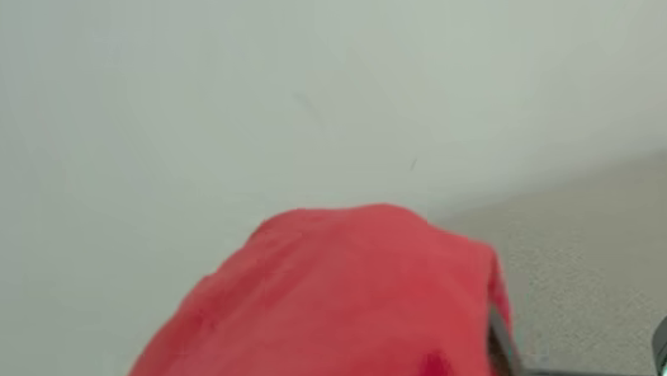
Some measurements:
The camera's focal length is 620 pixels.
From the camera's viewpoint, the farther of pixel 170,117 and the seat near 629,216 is the seat near 629,216.
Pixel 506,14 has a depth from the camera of 29.7 in.
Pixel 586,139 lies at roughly 37.8 in from the camera.
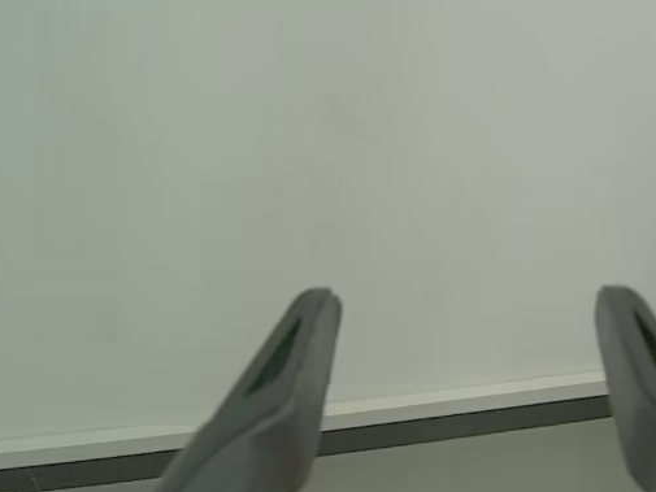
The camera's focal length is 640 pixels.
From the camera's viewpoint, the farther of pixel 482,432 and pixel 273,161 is pixel 482,432.
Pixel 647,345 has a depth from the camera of 3.3 in.
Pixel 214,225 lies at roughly 20.6 in from the camera.
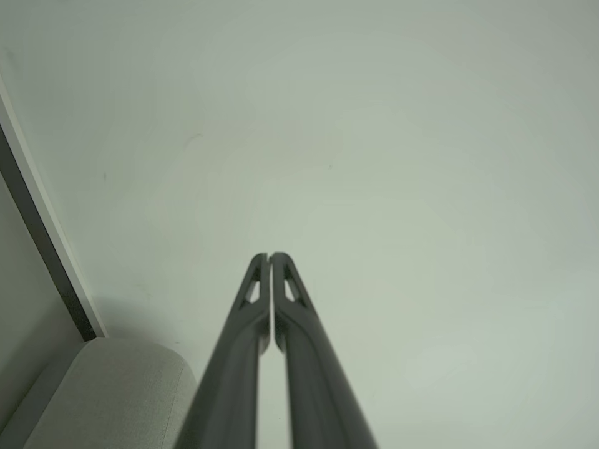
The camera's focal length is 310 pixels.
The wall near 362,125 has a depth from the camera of 20.8 in.
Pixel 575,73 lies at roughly 20.2 in from the camera.
